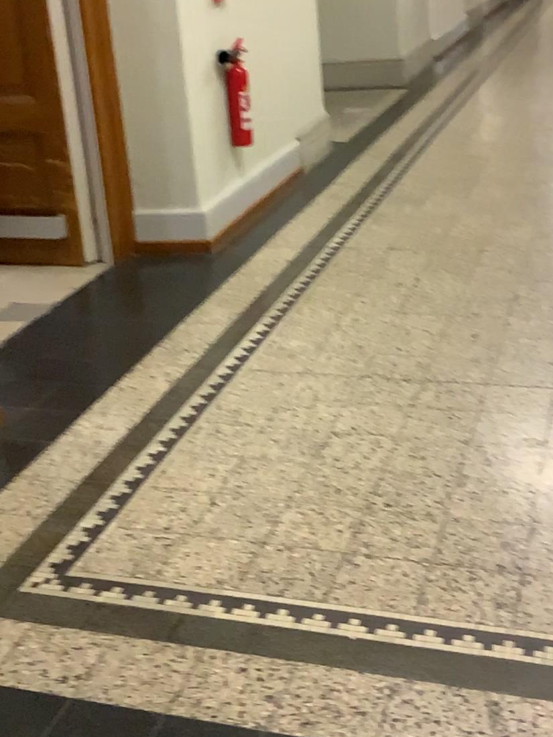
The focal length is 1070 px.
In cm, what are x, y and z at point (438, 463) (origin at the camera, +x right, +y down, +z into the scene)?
(43, 25, 292)

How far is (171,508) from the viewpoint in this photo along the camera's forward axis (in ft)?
9.22

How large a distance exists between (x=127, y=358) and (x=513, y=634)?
1914 millimetres

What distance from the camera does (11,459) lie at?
3.13 metres

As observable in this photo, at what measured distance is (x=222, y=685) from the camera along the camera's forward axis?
2167 mm

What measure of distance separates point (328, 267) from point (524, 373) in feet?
4.32

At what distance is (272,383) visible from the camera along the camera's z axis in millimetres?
3466

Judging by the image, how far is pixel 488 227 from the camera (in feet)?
15.9

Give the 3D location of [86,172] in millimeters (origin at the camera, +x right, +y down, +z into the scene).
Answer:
(-842, -867, 4674)

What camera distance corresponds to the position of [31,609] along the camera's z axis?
2.44 m

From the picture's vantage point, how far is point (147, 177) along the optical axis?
16.1 ft

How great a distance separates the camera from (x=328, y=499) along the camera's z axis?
280 cm

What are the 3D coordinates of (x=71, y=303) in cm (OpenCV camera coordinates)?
(-84, -27, 437)

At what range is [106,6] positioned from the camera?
460 cm

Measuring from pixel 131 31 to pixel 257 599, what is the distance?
10.0ft
